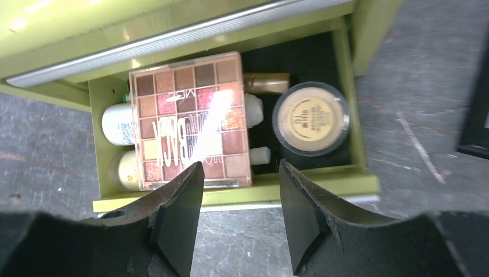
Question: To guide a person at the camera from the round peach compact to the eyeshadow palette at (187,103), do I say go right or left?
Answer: left

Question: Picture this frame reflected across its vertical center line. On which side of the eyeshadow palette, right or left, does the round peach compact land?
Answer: left

